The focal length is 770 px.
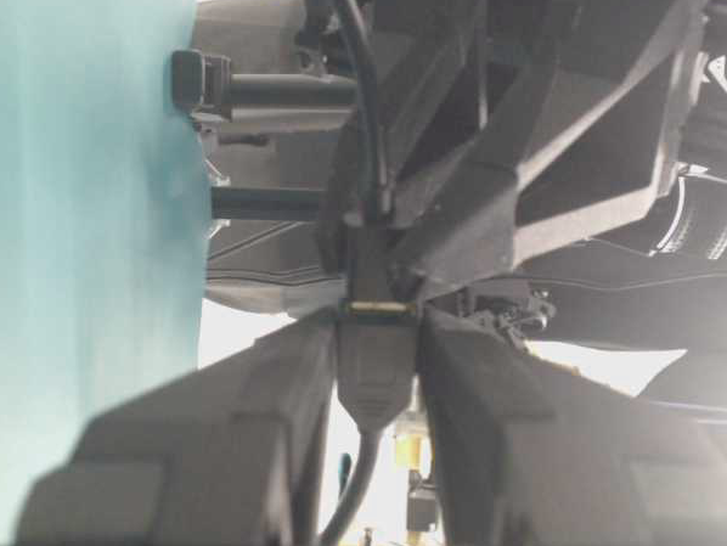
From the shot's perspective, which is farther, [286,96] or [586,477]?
[286,96]

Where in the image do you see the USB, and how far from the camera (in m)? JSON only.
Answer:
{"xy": [376, 371], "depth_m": 0.159}

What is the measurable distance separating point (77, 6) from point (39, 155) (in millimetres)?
80

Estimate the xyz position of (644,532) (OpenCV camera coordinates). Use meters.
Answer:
(0.024, 0.022, 0.067)

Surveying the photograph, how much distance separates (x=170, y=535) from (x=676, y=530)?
1.70 inches

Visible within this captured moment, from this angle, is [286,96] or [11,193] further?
[286,96]

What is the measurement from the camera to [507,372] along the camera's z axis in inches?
4.04

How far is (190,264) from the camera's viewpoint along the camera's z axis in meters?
0.545

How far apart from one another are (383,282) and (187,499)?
0.093 meters

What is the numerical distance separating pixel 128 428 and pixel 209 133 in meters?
0.514

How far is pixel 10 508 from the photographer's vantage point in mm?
338

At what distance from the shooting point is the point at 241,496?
6.9cm

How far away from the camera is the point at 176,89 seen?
1.637ft

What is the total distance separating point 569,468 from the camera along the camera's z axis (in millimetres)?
76

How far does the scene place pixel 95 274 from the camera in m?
0.406

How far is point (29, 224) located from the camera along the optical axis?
0.342 meters

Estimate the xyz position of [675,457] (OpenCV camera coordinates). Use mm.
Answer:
(31, 18, 78)

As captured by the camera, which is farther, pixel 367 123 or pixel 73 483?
pixel 367 123
